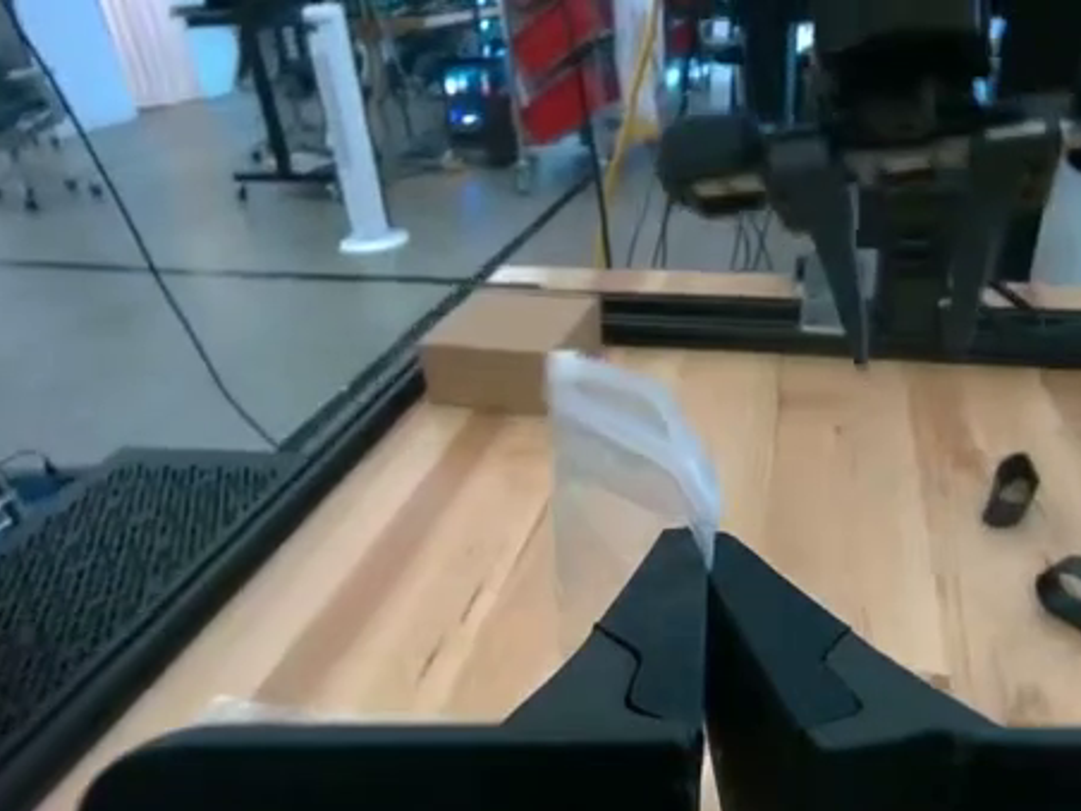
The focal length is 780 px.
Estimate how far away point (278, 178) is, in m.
3.983
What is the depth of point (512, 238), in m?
3.451
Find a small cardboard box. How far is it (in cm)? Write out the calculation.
Location: (489, 343)
Opposite edges: (422, 351), (599, 351)
Apparent size = 599 - 422 = 177 px
Actual size ≈ 13.5 cm
Distance = focal length · actual size / apparent size = 780 · 13.5 / 177 = 59.5 cm
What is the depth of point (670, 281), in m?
0.767
